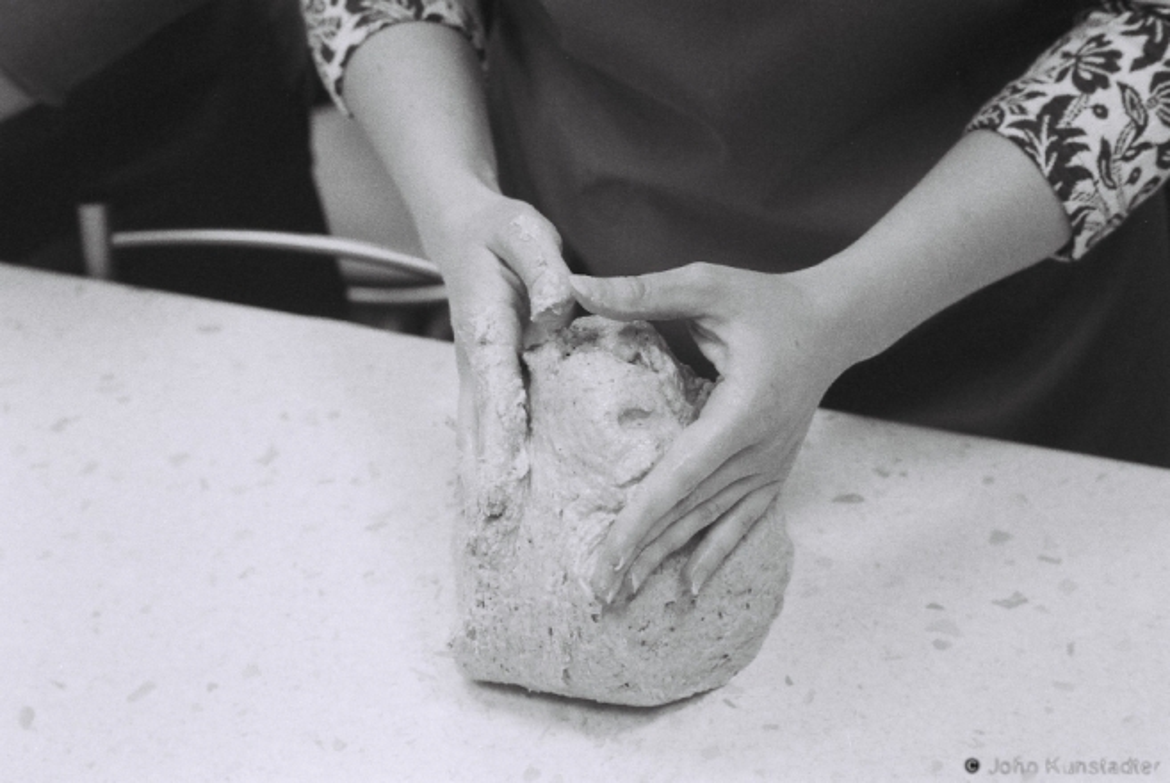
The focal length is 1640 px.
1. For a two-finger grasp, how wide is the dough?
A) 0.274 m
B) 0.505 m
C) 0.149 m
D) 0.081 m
C
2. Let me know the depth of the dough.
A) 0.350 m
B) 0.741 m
B
